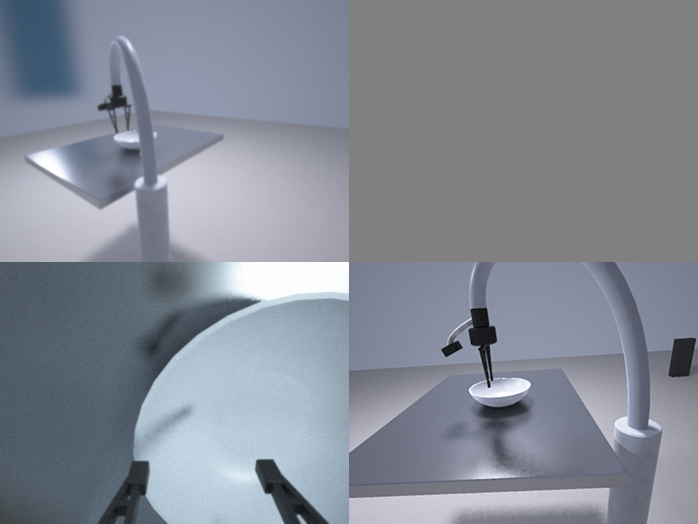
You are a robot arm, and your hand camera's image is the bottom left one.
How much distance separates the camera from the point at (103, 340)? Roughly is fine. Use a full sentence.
Measured from the camera, the point at (103, 340) is 17 centimetres away.

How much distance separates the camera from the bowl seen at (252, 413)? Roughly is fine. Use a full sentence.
Measured from the camera, the bowl seen at (252, 413) is 19 centimetres away.

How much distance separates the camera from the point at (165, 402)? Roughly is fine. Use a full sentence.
Measured from the camera, the point at (165, 402) is 16 centimetres away.

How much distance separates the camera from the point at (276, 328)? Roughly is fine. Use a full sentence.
Measured from the camera, the point at (276, 328) is 15 centimetres away.

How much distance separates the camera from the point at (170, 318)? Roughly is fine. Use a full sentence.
Measured from the camera, the point at (170, 318) is 17 centimetres away.

